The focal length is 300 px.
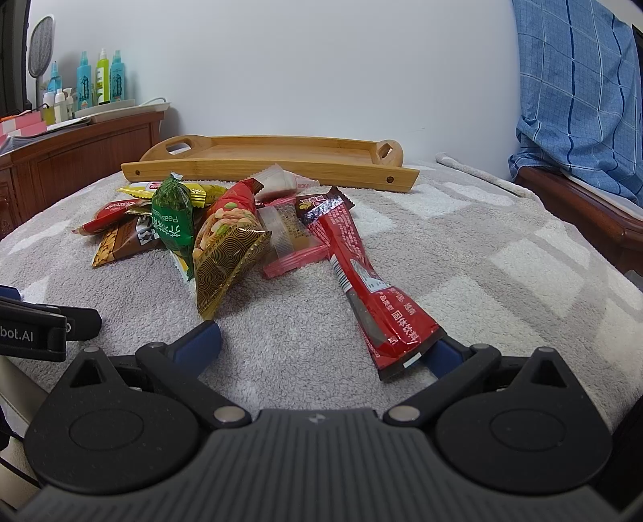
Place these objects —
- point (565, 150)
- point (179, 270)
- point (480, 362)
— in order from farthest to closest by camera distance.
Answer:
point (565, 150) > point (179, 270) > point (480, 362)

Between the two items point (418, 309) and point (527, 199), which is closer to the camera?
point (418, 309)

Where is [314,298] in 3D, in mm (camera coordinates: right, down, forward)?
(-2, 25, 176)

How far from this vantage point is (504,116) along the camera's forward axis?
2.004ft

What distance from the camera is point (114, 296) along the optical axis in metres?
0.17

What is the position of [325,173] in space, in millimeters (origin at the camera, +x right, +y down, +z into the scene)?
(8, -89, 317)

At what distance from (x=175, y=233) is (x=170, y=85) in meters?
0.79

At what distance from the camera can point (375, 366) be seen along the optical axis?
0.14 metres

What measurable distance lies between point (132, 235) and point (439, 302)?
223mm

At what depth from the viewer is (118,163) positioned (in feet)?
1.81

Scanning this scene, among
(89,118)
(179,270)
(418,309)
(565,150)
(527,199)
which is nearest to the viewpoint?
(418,309)

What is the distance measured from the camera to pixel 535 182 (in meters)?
0.52

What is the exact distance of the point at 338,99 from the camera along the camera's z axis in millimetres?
674

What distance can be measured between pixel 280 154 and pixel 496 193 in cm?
34.1

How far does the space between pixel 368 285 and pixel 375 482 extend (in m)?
0.12

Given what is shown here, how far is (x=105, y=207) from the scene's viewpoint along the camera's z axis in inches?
10.21

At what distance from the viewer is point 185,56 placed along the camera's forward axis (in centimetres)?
64.9

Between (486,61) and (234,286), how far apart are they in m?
0.79

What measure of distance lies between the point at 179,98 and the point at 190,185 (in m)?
0.72

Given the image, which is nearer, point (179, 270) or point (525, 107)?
point (179, 270)

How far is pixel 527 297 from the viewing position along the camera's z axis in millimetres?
175

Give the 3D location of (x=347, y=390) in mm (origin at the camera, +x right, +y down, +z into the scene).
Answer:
(14, 61, 126)

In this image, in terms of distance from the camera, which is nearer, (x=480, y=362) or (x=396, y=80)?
(x=480, y=362)
